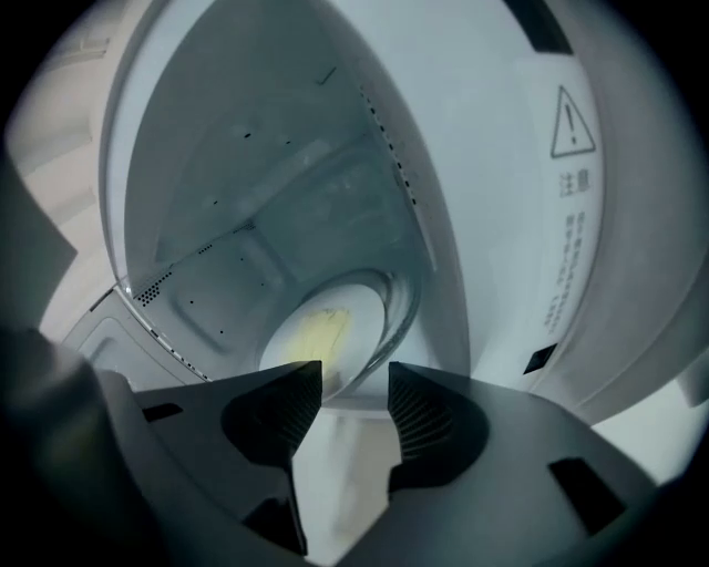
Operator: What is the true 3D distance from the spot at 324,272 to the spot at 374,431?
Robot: A string stretched from the spot at 324,272 to the spot at 374,431 would measure 29.0 cm.
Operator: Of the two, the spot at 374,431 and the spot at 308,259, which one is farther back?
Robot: Depth comparison of the spot at 374,431 and the spot at 308,259: the farther is the spot at 308,259.
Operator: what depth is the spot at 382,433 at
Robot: The spot at 382,433 sits 12.4 cm from the camera.
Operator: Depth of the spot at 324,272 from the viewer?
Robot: From where the picture was taken, the spot at 324,272 is about 35.4 cm away.
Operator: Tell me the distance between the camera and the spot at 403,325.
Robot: From where the picture was taken, the spot at 403,325 is about 15.2 cm away.
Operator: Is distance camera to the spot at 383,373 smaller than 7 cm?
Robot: No.
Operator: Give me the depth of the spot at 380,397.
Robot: The depth of the spot at 380,397 is 12.0 cm.
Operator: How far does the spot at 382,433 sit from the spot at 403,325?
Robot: The distance separating the spot at 403,325 and the spot at 382,433 is roughly 10.7 cm.
